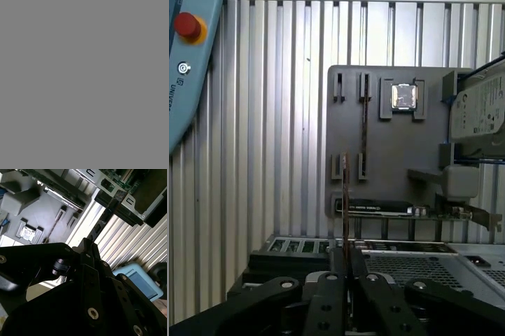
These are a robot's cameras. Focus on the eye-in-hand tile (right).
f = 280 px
the spot at pixel [380, 85] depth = 38.1 centimetres.
range to the hard drive at pixel [485, 105] = 30.7 centimetres.
the spot at pixel [316, 289] / the spot at pixel [239, 298] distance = 2.7 centimetres.
viewer distance to the spot at pixel [221, 231] = 39.9 centimetres.
camera range to the spot at pixel [174, 87] = 35.1 centimetres.
